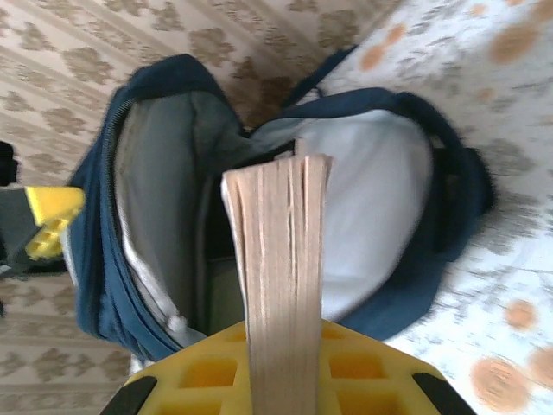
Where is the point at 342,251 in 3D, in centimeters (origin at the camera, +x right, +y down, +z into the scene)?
(5.9, 4.1, 31.5)

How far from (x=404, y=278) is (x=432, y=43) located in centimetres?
28.7

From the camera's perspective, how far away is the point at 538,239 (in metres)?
0.261

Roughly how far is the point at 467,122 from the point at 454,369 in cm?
23.0

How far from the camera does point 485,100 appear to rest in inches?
12.84

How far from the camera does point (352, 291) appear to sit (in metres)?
0.291

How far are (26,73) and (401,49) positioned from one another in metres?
0.560

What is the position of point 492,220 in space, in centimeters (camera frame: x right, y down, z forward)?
(18.5, 1.1, 28.9)

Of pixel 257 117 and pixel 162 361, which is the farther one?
pixel 257 117

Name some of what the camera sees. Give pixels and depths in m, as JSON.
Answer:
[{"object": "thick book", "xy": [281, 243], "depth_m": 0.055}]

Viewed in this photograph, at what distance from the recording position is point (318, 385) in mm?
59

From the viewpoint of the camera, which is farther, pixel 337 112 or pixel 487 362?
pixel 337 112

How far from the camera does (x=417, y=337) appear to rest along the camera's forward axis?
30.9 centimetres

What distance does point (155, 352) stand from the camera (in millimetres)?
240

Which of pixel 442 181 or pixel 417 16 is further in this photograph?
pixel 417 16

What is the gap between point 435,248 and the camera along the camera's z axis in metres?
0.285

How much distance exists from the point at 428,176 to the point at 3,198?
350 millimetres

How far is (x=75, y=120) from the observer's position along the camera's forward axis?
0.609 meters
